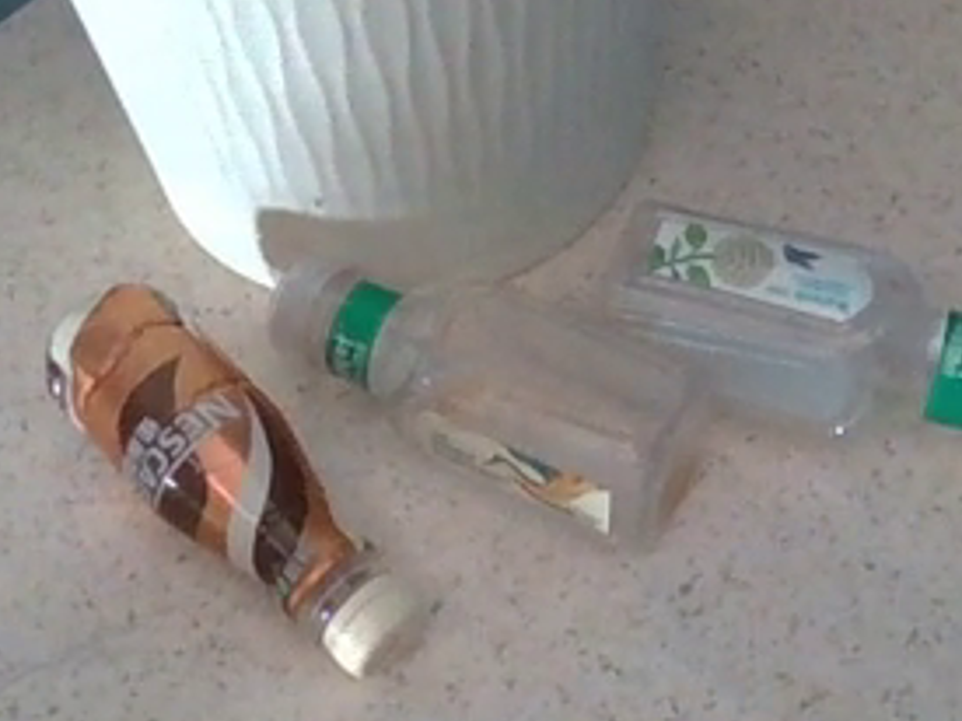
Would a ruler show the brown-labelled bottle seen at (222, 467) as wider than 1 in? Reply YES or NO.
YES
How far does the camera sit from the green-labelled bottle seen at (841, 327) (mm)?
460 mm
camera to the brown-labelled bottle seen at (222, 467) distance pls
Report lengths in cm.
45.5 cm
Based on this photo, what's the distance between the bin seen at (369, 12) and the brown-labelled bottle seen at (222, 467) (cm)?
15.6 cm
